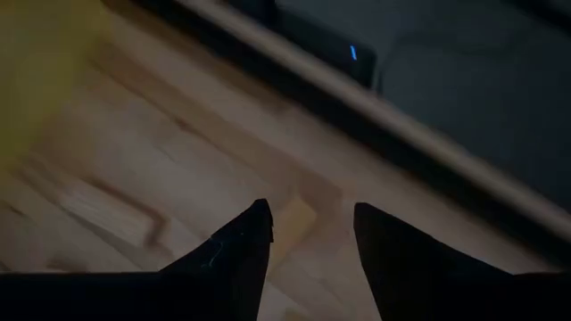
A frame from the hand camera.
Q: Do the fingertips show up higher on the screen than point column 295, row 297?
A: yes
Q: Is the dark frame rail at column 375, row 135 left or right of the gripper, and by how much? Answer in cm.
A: right: 6.1 cm
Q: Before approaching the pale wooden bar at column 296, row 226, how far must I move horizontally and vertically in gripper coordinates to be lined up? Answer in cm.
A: left: 0.4 cm, then down: 7.2 cm
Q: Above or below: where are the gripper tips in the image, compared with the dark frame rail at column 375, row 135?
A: below
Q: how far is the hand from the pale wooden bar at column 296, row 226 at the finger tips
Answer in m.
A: approximately 0.123 m
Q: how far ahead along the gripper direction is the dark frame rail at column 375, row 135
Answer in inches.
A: approximately 5.4 in
